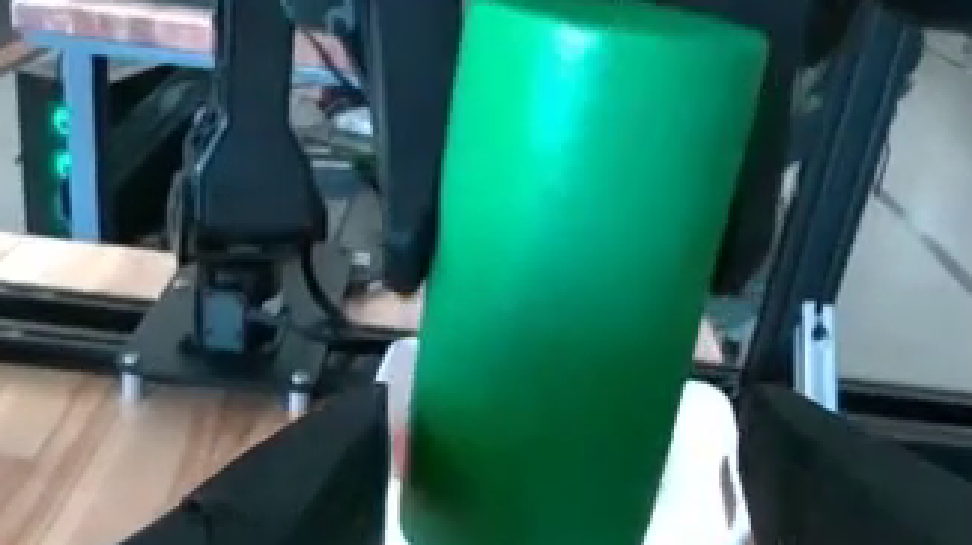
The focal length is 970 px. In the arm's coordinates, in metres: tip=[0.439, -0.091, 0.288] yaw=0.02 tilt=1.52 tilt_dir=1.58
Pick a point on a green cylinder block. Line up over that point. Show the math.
Green cylinder block: at (603, 81)
Where the gripper would land: (583, 432)
Error right in the image ≈ -0.005 m, after correcting for the viewing angle (in raw pixels, the point is right of the landing spot)
Error up in the image ≈ -0.007 m, after correcting for the viewing angle (in raw pixels, the point is above the landing spot)
Image right, in the arm's axes = (cos(yaw), sin(yaw)) = (cos(0.02), sin(0.02)) = (1.000, 0.020)
Image up, in the arm's axes = (-sin(yaw), cos(yaw)) = (-0.020, 1.000)
Move = error right × image right + error up × image up = -0.005 × (1.000, 0.020) + (-0.007) × (-0.020, 1.000) = (-0.005, -0.007) m
Target = tip + move = (0.439, -0.091) + (-0.005, -0.007) = (0.434, -0.098) m
Length of the move = √((-0.005)² + (-0.007)²) = 0.009 m
Lined up already (within 0.02 m)? 0.009 < 0.02, so yes
